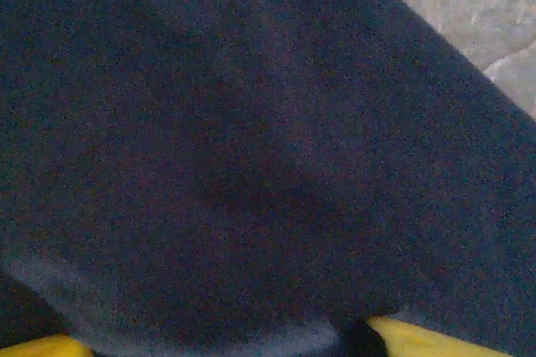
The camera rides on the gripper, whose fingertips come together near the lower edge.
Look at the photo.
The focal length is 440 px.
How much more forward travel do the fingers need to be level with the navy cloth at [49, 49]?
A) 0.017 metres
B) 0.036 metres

A

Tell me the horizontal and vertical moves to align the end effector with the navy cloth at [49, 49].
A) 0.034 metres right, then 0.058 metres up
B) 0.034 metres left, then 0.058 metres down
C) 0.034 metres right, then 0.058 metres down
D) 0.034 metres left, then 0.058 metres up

D

